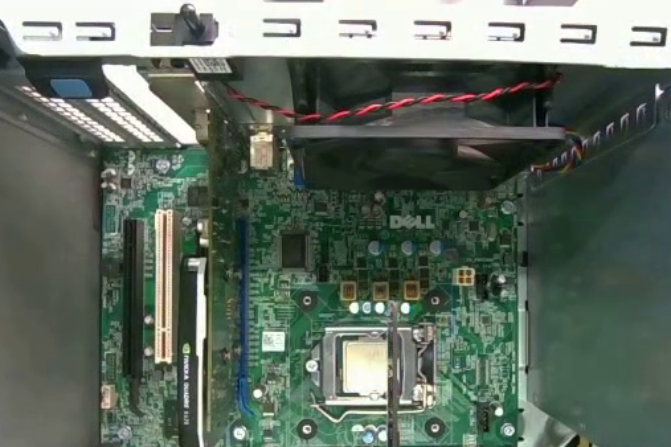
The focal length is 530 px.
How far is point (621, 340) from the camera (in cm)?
21.1
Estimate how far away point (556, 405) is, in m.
0.278
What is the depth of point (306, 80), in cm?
16.7
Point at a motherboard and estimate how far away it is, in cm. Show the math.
Location: (268, 300)
Edge pixels: (102, 345), (516, 357)
Size in pixels = √((516 - 102)² + (357 - 345)²) = 414 px
Actual size ≈ 24.4 cm
Distance from the camera = focal length · actual size / size in pixels = 530 · 24.4 / 414 = 31.2 cm
